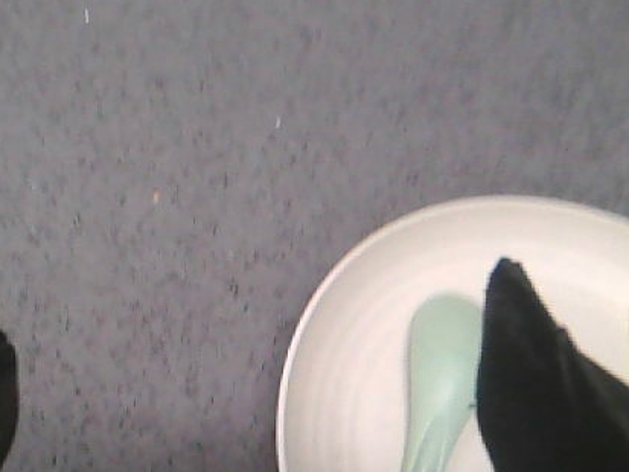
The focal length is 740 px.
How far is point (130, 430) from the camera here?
0.297 m

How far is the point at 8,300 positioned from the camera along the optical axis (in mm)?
317

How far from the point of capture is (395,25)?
444mm

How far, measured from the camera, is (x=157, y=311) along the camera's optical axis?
1.064 ft

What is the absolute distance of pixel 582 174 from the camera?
39.7 cm

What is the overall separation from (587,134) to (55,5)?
30.5cm

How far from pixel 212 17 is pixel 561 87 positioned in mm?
204

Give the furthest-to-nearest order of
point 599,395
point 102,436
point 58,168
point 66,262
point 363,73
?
point 363,73 → point 58,168 → point 66,262 → point 102,436 → point 599,395

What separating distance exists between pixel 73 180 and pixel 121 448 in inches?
5.18

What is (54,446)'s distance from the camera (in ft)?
0.949

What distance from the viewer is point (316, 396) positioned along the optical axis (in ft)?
0.991

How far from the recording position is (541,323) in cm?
10.1

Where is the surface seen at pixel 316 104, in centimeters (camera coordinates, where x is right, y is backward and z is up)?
(0.1, -40.1, 7.1)

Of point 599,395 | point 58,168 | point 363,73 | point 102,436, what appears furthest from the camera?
point 363,73

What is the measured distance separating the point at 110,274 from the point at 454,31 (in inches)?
9.94

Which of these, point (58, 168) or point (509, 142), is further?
point (509, 142)

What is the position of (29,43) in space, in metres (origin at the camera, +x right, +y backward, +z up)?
(-0.156, -0.397, 0.106)

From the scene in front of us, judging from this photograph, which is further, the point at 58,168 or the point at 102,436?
the point at 58,168

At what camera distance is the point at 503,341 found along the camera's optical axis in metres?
0.111

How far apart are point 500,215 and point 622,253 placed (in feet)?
0.185

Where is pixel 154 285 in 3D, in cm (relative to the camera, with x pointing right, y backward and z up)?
(-7.1, -33.0, -2.2)

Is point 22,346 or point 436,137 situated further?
point 436,137

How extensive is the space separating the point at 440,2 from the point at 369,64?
0.076m
